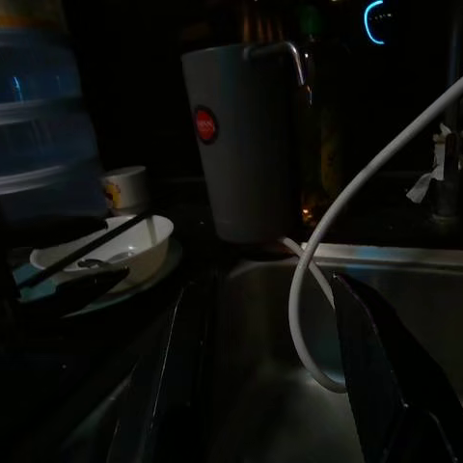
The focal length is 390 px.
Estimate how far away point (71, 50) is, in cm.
65.3
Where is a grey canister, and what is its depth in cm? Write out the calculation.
Pixel: (238, 145)
Endpoints: (238, 45), (277, 239)
Apparent span = sqrt((277 - 238)**2 + (239 - 45)**2) = 198 px
Actual span ~ 24.0 cm
Distance = focal length * actual span / apparent span = 390 * 24.0 / 198 = 47.3 cm
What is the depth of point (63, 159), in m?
0.638
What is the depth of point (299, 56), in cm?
34.2
